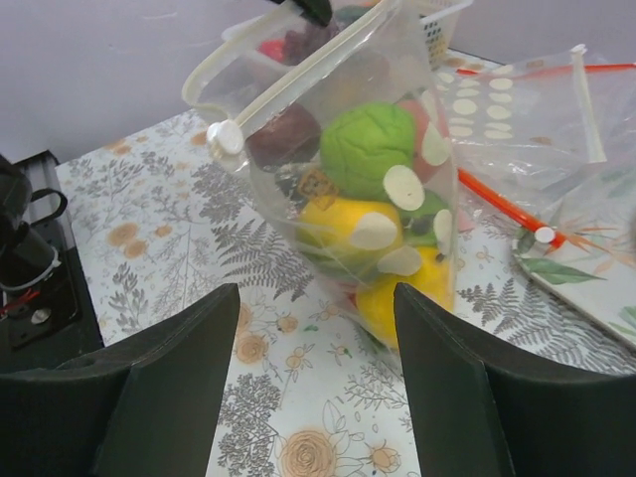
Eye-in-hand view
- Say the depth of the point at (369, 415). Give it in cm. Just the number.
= 29.5
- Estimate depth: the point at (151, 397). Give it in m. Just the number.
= 0.075
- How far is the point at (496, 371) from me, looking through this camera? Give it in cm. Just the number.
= 6.9
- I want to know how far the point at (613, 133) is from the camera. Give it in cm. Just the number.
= 40.9
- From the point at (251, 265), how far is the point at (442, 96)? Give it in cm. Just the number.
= 34.1
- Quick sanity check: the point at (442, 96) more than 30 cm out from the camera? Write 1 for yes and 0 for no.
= 1
